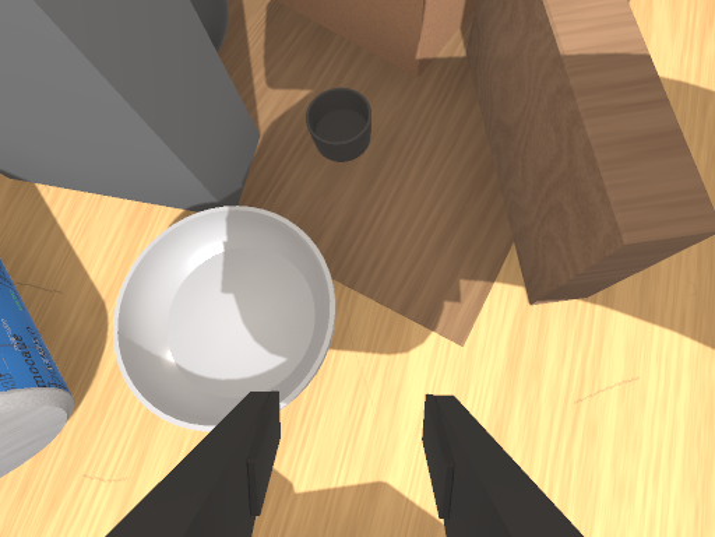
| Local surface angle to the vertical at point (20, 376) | 11° |
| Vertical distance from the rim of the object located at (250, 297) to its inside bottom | 20mm |
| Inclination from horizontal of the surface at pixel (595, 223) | 90° |
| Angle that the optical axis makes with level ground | 73° |
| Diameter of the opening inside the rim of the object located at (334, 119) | 28mm |
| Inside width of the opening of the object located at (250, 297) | 85mm |
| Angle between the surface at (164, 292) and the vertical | 44° |
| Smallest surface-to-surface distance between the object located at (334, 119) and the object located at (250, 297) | 43mm |
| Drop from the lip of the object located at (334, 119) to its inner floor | 13mm |
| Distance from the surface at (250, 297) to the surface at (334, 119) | 98mm |
